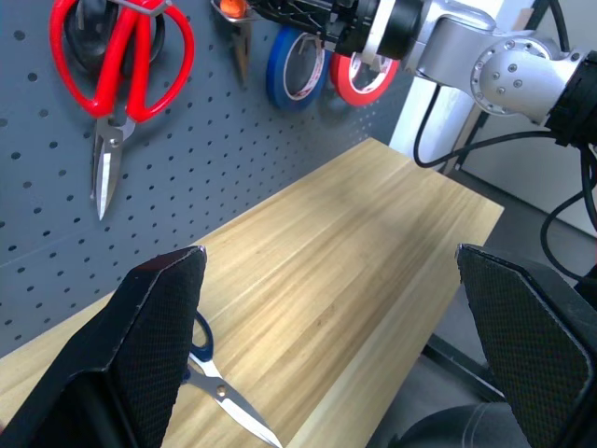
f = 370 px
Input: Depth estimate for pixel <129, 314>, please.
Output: It's about 2.6 inches away.
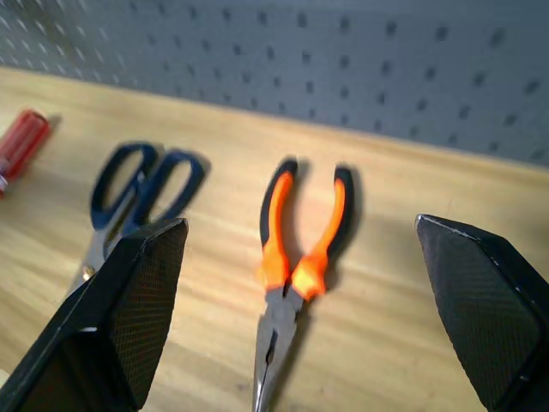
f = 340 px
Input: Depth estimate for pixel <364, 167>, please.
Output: It's about 9.3 inches away.
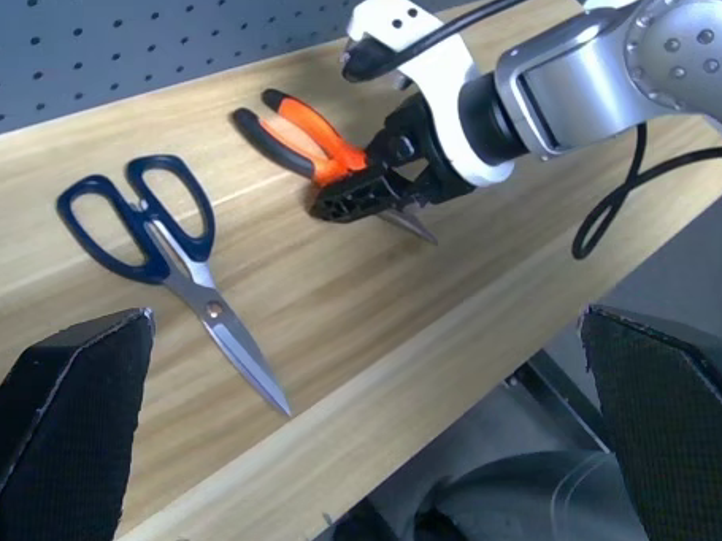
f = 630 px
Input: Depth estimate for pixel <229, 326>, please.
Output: It's about 13.5 inches away.
